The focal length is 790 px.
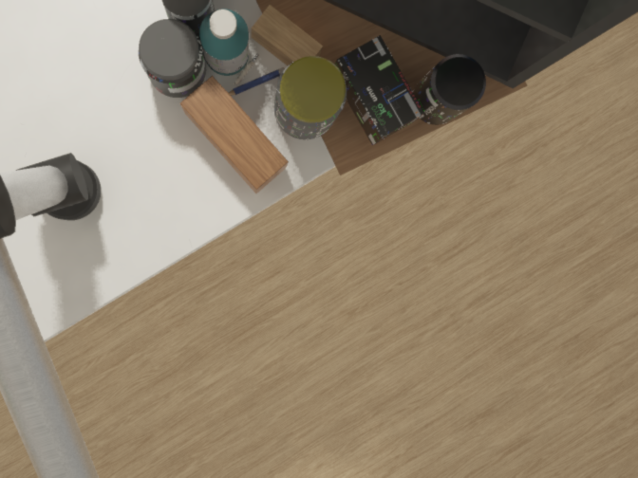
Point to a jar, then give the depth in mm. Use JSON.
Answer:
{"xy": [309, 97], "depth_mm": 905}

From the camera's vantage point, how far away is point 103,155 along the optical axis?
1.020 meters

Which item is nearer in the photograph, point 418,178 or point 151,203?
point 151,203

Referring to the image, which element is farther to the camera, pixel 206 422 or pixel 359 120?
pixel 206 422

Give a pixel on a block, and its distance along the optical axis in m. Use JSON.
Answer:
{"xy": [283, 37], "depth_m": 0.994}

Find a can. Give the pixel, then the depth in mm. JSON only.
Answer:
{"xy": [450, 88], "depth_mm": 934}

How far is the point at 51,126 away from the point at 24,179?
0.320 metres

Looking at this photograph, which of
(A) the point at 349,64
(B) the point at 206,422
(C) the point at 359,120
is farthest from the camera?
(B) the point at 206,422

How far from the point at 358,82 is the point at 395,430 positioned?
1.024m

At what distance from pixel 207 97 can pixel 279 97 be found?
3.78 inches

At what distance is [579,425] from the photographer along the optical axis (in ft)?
5.951

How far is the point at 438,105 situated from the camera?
0.952m

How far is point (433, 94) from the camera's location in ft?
3.079

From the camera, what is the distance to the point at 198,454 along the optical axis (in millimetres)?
1740

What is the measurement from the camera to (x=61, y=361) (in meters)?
1.717

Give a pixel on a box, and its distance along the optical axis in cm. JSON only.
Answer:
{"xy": [378, 90], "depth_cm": 97.5}

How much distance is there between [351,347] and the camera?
1.772m

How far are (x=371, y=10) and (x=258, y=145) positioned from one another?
9.65 inches

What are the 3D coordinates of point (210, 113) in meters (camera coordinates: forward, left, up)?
(0.955, 0.132, 0.152)

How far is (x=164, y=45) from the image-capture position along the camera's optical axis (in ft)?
3.007

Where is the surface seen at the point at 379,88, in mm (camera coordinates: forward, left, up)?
(975, -74, 185)
